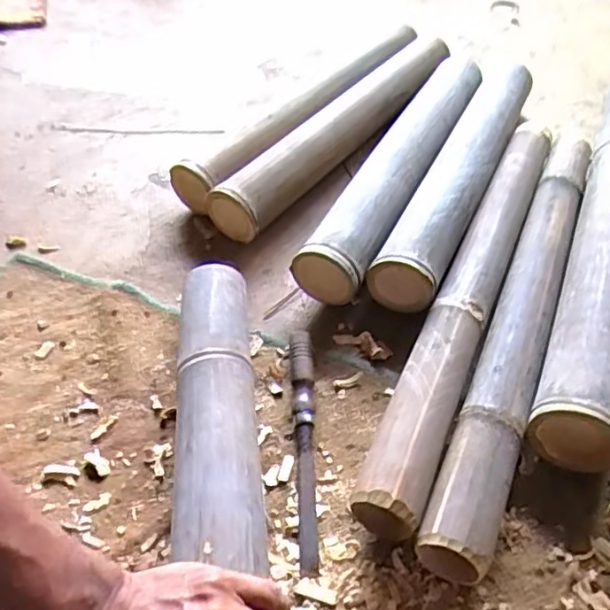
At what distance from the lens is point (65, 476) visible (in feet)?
1.845

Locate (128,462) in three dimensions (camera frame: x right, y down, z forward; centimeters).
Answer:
(-16.4, 14.7, 57.0)

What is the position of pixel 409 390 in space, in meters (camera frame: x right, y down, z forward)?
(0.096, 0.079, 0.559)

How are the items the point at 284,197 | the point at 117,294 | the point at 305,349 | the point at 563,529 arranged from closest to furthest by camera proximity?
the point at 563,529 < the point at 305,349 < the point at 117,294 < the point at 284,197

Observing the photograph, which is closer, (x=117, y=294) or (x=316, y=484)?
(x=316, y=484)

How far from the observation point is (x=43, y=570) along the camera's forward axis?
34.7cm

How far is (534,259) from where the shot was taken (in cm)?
68.1

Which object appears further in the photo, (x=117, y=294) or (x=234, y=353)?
(x=117, y=294)

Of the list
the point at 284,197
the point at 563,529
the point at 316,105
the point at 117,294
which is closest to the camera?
the point at 563,529

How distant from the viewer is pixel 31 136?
3.110ft

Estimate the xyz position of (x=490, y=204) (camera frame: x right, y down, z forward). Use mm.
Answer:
(228, -124, 747)

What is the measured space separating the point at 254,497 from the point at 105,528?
0.492ft

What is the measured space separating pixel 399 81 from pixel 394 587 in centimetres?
73.0

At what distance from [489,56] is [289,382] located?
30.84 inches

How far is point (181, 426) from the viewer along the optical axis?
0.515 metres

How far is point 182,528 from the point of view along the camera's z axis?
1.438 ft

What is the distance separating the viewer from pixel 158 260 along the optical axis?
29.91 inches

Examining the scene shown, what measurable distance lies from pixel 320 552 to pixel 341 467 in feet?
0.269

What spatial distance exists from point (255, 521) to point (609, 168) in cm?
63.2

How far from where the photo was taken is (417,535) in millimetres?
485

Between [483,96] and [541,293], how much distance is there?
17.22 inches

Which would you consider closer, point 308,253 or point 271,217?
point 308,253

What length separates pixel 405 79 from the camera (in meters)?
0.946
